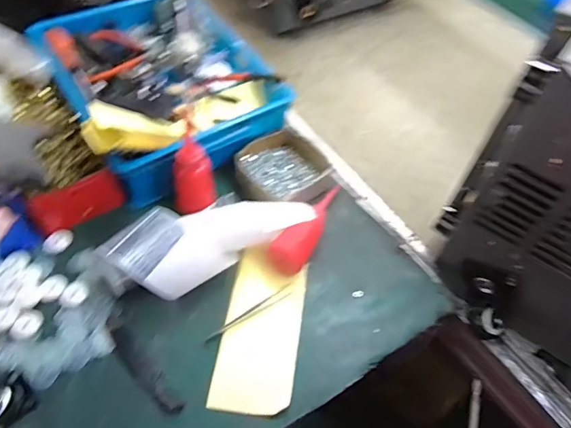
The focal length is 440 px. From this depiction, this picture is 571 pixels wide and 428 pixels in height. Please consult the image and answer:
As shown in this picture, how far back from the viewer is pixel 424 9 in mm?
1040

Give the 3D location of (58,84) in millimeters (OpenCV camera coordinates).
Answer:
(-332, -190, 655)

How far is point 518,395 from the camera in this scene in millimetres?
535

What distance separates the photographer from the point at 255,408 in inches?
18.01

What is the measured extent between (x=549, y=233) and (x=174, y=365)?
434mm

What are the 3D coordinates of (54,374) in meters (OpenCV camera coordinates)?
(-0.246, 0.172, 0.469)

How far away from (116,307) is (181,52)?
1.298 feet

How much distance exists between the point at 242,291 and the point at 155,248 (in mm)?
118

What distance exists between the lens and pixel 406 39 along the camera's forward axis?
3.157ft

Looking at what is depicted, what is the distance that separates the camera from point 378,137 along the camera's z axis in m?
0.780

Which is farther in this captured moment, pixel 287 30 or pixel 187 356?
pixel 287 30

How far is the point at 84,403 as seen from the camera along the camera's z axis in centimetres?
45.3

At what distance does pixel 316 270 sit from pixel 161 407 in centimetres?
24.2

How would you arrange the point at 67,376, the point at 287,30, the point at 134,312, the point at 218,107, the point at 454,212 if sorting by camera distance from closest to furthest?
the point at 67,376 → the point at 134,312 → the point at 454,212 → the point at 218,107 → the point at 287,30

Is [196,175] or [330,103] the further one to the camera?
[330,103]

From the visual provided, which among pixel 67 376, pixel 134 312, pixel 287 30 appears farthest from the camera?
pixel 287 30

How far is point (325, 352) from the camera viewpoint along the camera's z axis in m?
0.500

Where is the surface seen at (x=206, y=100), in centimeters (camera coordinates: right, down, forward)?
(-11.6, -16.9, 65.9)

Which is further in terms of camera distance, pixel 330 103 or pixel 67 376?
pixel 330 103

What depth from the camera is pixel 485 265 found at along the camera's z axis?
21.40 inches

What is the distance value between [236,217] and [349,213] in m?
0.176

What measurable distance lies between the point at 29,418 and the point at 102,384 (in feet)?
0.237

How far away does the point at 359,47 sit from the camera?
0.927m
